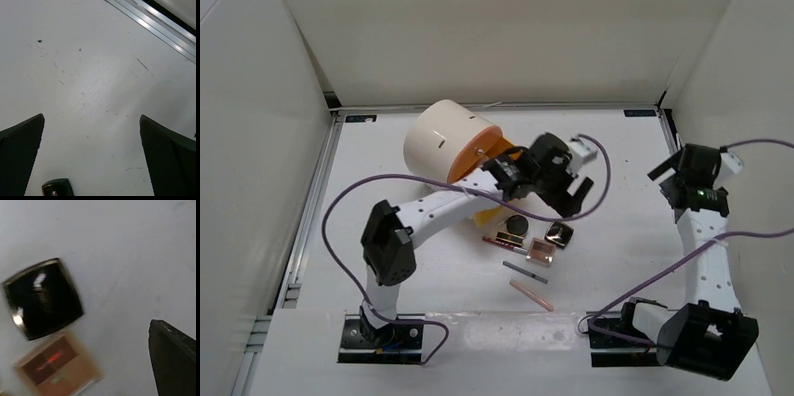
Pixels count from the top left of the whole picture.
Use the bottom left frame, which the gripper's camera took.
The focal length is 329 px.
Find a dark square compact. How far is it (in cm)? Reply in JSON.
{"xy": [43, 298], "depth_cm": 31.2}
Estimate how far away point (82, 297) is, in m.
0.337
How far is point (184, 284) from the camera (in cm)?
35.4
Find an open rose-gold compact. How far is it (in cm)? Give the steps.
Position in the image: (58, 372)
Edges: (32, 390), (85, 350)
Apparent size = √((85 − 32)² + (390 − 350)²) = 66 px
Real size ≈ 6.7 cm
Distance from the camera = focal length × real size ÷ apparent size = 329 × 6.7 ÷ 66 = 33.4 cm
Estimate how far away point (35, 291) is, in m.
0.310
